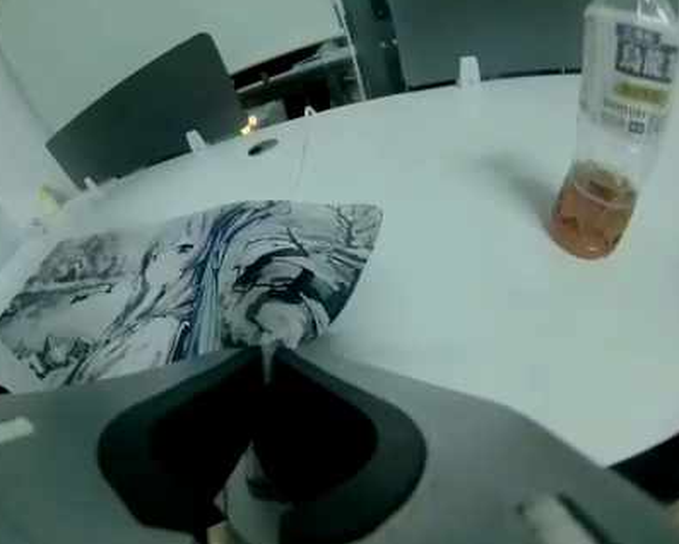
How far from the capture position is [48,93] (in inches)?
17.02

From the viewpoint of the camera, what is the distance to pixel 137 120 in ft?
1.508

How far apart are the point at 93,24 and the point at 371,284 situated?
104.4cm

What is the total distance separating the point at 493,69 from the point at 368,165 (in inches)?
14.94

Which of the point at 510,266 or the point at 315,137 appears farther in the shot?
the point at 315,137

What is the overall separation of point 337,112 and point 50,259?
2.544 feet

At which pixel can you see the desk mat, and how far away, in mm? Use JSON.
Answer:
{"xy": [188, 277], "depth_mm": 263}

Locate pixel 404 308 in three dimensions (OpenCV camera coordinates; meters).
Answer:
(0.049, 0.028, 0.203)

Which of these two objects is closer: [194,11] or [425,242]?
[425,242]

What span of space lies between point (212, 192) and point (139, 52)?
617 millimetres

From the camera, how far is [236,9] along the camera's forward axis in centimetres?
40.5

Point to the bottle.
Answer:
(618, 100)

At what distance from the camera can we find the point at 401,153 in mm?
331

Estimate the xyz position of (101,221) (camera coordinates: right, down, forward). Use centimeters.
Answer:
(-54.8, -9.8, 43.5)

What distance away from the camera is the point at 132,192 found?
19.39 inches

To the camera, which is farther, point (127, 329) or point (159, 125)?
point (159, 125)

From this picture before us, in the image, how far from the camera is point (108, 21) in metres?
0.330

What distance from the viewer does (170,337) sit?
0.216m

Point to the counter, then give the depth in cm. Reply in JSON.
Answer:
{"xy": [464, 303], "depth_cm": 19.6}

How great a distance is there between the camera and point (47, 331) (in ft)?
0.791
